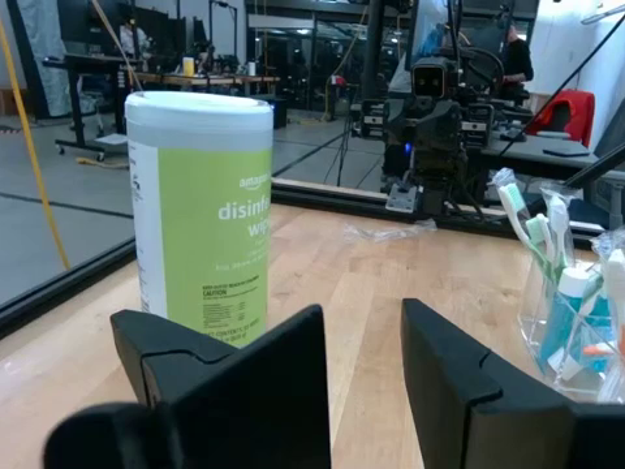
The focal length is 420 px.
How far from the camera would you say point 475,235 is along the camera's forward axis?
0.734 m

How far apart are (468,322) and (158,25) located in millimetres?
5203

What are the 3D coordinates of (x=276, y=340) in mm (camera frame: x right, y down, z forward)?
(-6, 17, 68)

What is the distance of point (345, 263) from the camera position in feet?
1.934

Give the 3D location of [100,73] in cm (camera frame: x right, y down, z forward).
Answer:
(-227.0, -173.8, 481.6)

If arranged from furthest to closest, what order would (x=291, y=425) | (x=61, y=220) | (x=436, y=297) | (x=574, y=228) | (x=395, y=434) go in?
(x=61, y=220) > (x=574, y=228) > (x=436, y=297) > (x=395, y=434) > (x=291, y=425)

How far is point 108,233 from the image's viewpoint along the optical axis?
2.967 m

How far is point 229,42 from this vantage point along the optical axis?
5.027 meters

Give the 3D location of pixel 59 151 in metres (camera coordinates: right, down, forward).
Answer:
(-2.815, -0.924, 5.028)

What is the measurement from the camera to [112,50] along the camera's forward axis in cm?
474.0

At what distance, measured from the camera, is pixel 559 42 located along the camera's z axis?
3.687 metres

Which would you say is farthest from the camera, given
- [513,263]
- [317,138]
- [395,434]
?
[317,138]

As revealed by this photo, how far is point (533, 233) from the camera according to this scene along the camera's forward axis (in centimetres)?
38.6

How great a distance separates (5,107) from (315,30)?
4001mm

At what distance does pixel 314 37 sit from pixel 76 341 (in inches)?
200.46

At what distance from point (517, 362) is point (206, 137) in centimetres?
34.9

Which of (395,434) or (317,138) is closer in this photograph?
(395,434)

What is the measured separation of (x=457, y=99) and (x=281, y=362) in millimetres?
604

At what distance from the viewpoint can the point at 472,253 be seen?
0.652m

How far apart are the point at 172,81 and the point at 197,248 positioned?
504.3 centimetres

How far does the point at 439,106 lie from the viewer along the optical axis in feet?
1.791

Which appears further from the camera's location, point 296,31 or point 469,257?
point 296,31

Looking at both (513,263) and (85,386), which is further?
(513,263)
